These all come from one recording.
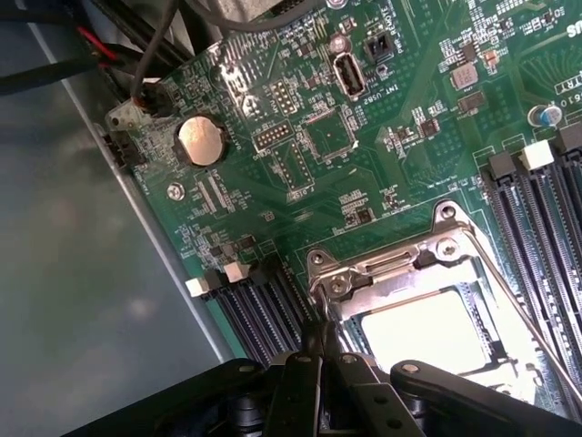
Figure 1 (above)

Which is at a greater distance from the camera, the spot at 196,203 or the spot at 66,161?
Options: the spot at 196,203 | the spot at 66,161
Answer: the spot at 196,203
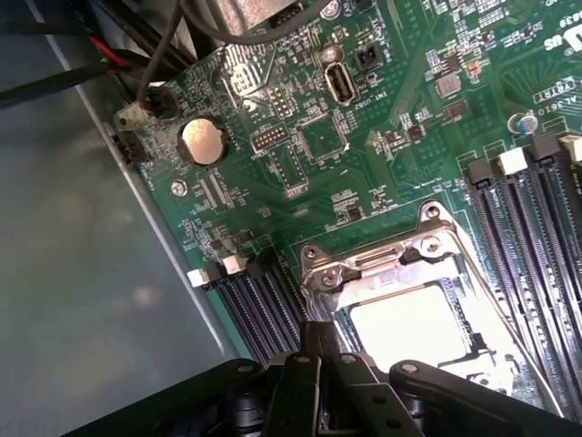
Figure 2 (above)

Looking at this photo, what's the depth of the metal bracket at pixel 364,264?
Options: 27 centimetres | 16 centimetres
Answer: 16 centimetres
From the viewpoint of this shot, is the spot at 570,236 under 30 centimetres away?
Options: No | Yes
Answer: Yes
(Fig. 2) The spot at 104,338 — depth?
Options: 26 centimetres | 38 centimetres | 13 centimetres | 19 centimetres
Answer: 13 centimetres
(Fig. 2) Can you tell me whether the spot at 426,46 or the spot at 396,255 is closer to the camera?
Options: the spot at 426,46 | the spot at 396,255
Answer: the spot at 426,46
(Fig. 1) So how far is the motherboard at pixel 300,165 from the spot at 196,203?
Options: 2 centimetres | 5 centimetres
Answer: 5 centimetres
